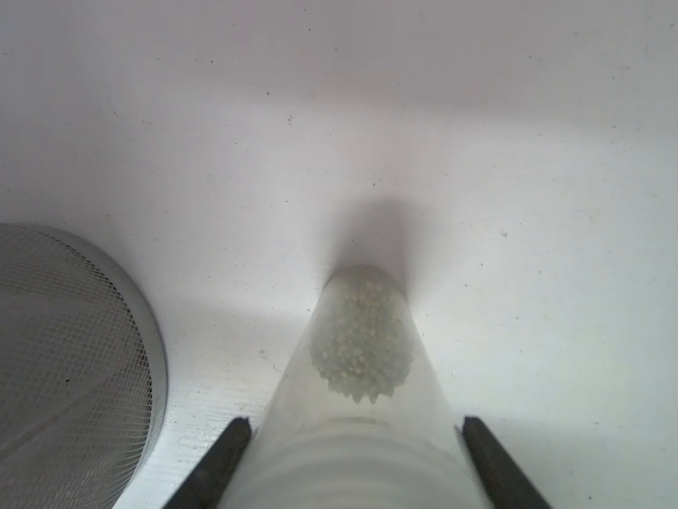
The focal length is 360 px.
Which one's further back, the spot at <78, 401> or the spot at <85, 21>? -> The spot at <85, 21>.
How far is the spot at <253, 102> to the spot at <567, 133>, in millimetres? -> Around 194 millimetres.
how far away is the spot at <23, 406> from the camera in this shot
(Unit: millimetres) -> Around 148 millimetres.
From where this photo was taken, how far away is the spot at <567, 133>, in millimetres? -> Around 210 millimetres.
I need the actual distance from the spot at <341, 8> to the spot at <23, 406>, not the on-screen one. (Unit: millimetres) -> Around 240 millimetres.
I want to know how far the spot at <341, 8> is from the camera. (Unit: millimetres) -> Around 213 millimetres.
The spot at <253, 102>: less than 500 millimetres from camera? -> Yes.
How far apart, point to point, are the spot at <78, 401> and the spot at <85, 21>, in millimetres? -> Around 211 millimetres.
